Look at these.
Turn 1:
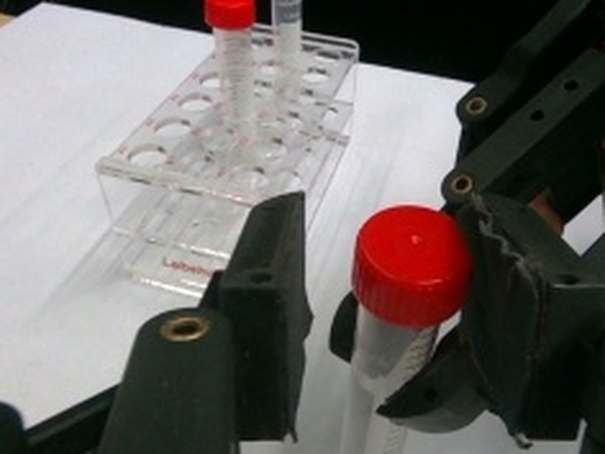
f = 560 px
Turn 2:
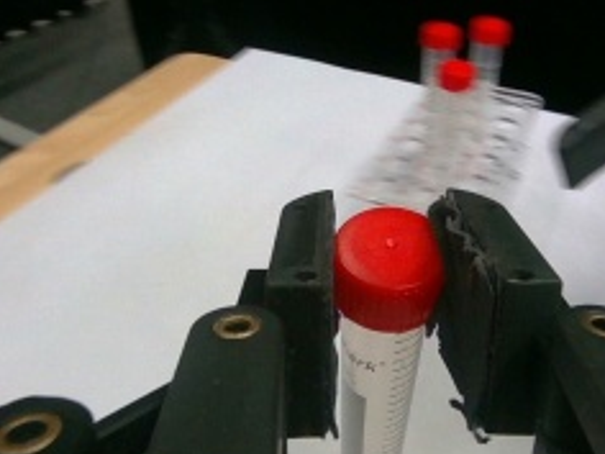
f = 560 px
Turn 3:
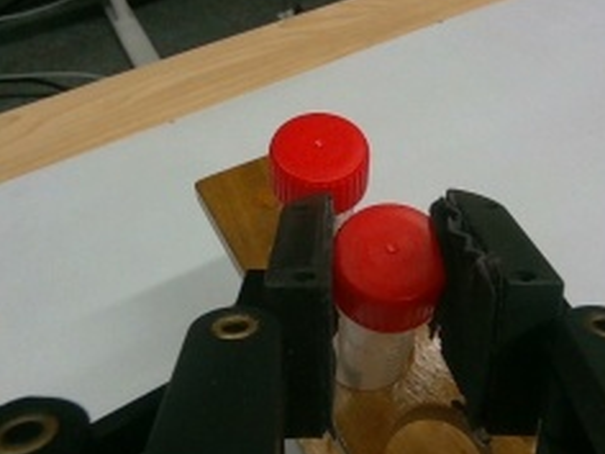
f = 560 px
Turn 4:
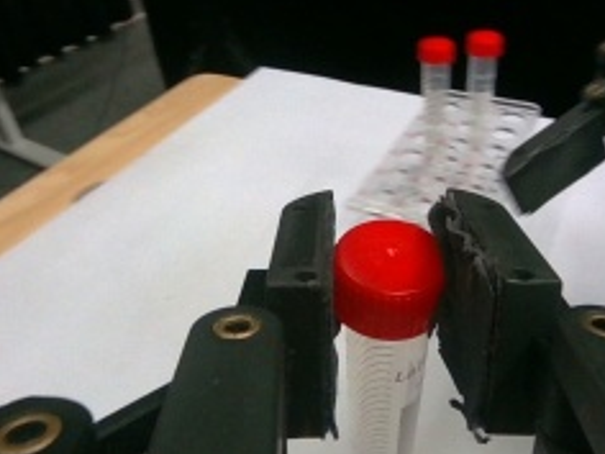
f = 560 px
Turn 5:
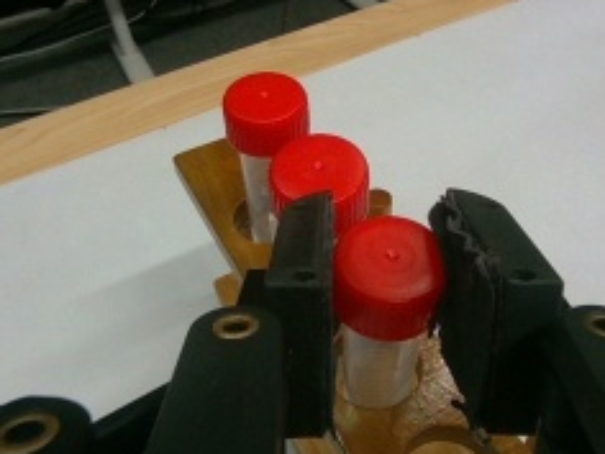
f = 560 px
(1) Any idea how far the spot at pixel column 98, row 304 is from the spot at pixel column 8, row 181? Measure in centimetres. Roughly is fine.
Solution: 15 cm.
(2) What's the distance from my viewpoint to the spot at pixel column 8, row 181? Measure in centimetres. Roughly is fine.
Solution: 37 cm.
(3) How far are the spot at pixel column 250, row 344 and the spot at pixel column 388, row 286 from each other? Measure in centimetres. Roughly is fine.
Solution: 3 cm.
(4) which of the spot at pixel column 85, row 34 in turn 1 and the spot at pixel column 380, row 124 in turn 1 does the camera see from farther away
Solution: The spot at pixel column 85, row 34 in turn 1.
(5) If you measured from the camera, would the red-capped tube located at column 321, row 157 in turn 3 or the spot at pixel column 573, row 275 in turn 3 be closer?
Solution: The red-capped tube located at column 321, row 157 in turn 3.
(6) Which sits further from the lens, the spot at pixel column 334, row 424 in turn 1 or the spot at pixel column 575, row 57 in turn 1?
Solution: The spot at pixel column 334, row 424 in turn 1.
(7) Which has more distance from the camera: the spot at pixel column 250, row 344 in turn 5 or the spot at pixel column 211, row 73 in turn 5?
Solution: The spot at pixel column 211, row 73 in turn 5.
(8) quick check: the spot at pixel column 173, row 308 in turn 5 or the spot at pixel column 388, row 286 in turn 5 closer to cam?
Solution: The spot at pixel column 388, row 286 in turn 5.
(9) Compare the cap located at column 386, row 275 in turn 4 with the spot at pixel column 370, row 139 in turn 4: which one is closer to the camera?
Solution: The cap located at column 386, row 275 in turn 4.
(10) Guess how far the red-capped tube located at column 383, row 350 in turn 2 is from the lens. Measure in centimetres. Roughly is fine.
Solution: 9 cm.
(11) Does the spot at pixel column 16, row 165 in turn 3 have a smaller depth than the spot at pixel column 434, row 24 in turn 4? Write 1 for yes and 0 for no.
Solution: 1
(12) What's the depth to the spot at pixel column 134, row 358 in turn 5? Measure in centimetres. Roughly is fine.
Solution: 24 cm.
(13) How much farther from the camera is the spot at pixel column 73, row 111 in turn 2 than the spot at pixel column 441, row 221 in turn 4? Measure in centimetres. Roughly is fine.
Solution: 168 cm.
